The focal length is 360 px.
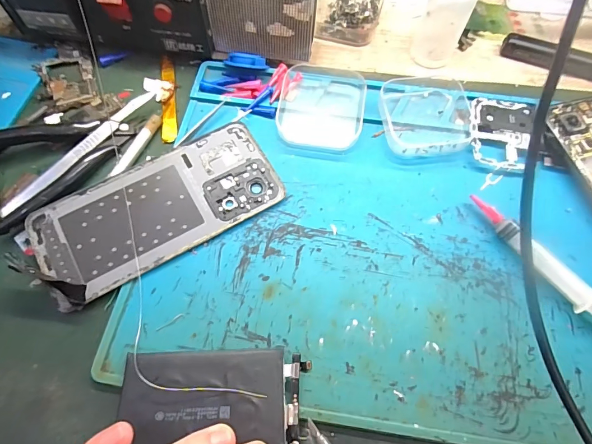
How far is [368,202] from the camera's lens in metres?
0.249

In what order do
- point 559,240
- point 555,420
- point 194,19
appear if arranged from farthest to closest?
1. point 194,19
2. point 559,240
3. point 555,420

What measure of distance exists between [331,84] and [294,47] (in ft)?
0.139

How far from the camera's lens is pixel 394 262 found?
0.233m

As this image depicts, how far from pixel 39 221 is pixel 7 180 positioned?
50mm

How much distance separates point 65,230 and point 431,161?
0.254 metres

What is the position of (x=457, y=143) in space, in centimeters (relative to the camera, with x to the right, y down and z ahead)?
(11.9, -5.8, 26.5)

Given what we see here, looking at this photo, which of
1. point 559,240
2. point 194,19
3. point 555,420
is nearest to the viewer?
point 555,420

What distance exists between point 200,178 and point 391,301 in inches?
5.91

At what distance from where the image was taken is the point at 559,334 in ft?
0.700

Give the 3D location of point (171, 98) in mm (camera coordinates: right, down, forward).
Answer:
(-100, -99, 289)

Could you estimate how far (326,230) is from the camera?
0.793ft

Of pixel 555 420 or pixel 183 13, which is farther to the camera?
pixel 183 13

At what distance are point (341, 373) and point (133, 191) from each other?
0.177 meters

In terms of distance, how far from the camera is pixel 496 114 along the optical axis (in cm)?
27.7

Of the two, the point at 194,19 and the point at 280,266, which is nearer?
the point at 280,266

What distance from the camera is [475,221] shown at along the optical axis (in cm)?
24.5

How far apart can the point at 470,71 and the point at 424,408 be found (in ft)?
0.896

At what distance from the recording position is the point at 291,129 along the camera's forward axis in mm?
272

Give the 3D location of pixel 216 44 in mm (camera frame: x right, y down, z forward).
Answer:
(-64, -144, 292)

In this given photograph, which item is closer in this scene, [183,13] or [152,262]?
[152,262]

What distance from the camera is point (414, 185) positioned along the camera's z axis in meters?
0.255

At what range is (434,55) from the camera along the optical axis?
29.7 centimetres
